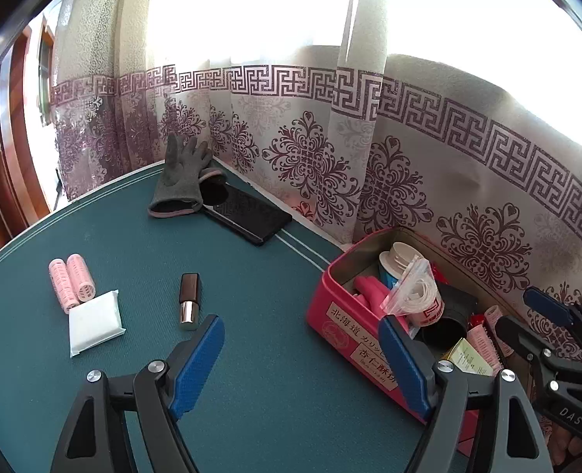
The z-distance from the camera to the brown lipstick seen at (188, 301) is 8.3 inches.
In camera coordinates, the grey glove seen at (180, 178) has a depth of 13.8 inches.
The patterned curtain seen at (413, 174) sits 9.7 inches from the camera.
The distance from the camera to the pink tin box seen at (337, 331) is 7.2 inches.
Straight-line distance, the pink tin box seen at (337, 331) to the green table seen at (257, 368): 3.1 inches.
As the crow flies, the brown lipstick seen at (188, 301) to the black phone seen at (251, 217) is 6.2 inches.
